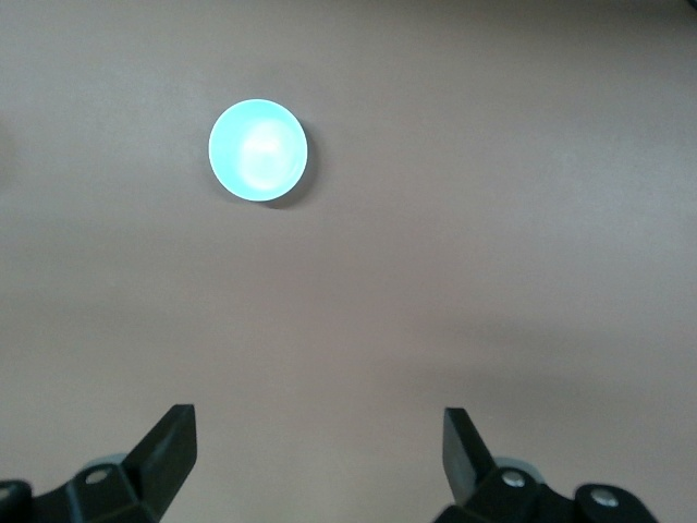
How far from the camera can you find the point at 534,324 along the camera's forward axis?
572 mm

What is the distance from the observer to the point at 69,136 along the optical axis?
555 mm

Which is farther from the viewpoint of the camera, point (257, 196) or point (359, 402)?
point (359, 402)

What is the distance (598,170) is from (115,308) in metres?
0.676

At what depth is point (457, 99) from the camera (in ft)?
1.756

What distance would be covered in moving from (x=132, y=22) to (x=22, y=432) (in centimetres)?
59.8

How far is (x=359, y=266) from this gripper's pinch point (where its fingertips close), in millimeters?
408

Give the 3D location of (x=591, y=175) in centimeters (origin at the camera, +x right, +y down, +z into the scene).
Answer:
(31.3, -11.3, 54.3)

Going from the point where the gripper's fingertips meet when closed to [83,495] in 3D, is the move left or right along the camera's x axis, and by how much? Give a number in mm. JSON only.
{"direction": "left", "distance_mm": 53}

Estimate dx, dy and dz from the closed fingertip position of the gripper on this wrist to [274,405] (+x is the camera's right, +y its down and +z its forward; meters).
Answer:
(-0.098, 0.143, 0.435)

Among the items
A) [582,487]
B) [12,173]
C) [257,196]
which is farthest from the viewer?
[12,173]

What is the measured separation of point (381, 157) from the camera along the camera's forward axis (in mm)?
548

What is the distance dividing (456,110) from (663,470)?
58.1cm

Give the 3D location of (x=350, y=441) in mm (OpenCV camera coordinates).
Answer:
(-2, 256, 603)

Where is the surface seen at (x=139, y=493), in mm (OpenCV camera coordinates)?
(-58, 63, 114)

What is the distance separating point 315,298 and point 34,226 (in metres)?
0.398

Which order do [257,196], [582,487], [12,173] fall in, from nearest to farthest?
[582,487] → [257,196] → [12,173]

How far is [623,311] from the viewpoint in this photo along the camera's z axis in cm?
56.6

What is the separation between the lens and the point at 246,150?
1.773 feet

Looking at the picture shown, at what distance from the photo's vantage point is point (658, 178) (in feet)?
1.776

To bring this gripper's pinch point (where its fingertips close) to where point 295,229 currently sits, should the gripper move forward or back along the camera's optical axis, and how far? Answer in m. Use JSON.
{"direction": "forward", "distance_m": 0.400}

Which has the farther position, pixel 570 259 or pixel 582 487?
pixel 570 259

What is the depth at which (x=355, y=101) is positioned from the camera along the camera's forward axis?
539 mm

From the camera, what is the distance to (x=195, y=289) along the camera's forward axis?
1.897ft

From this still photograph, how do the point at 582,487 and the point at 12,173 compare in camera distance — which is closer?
the point at 582,487

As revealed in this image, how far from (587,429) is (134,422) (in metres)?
0.649

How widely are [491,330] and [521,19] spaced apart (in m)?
0.401
